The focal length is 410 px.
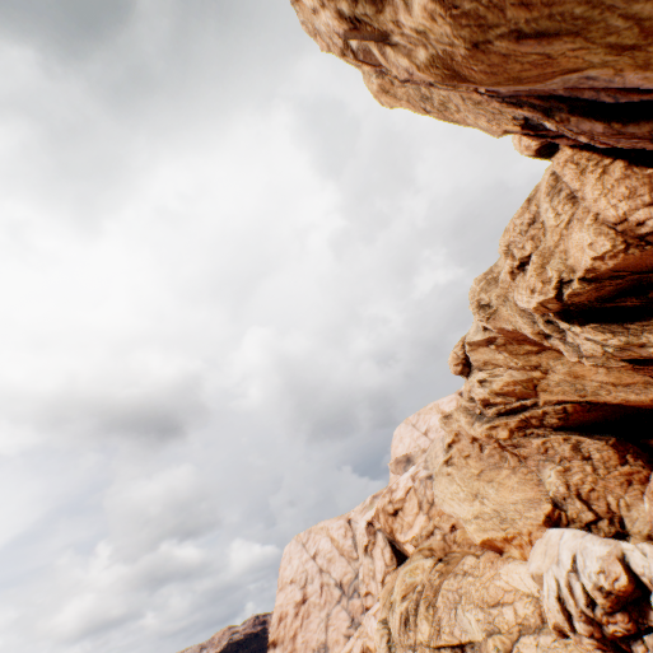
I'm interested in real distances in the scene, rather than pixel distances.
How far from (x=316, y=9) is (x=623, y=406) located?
129 feet

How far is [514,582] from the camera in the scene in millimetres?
44526

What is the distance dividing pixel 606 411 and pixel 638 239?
24.2m

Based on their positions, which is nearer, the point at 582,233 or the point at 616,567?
the point at 582,233

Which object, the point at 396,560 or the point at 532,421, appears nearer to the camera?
the point at 532,421

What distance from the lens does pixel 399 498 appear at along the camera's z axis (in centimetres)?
7187

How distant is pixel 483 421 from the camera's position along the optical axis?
4321cm

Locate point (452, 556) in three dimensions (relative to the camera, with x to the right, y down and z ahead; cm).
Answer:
(1605, 2954, 5474)

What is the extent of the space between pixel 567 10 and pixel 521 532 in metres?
48.9

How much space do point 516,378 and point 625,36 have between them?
35.7m

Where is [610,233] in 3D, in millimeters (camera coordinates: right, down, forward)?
(11514, -3843, 17248)

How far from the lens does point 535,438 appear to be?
38.5m

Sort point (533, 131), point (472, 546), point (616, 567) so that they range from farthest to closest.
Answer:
point (472, 546) > point (616, 567) > point (533, 131)

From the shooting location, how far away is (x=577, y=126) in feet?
32.0

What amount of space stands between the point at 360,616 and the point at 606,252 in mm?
88583

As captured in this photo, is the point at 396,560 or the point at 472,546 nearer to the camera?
the point at 472,546

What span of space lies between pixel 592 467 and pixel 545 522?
843cm

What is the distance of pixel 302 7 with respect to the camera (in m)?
21.4

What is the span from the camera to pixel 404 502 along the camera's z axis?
233 feet

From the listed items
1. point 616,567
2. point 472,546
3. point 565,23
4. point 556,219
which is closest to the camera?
point 565,23

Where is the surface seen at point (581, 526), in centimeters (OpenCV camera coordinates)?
(2306, 1809, 3936)

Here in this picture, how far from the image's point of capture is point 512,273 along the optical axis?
2485 cm

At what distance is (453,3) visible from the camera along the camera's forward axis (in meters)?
4.85
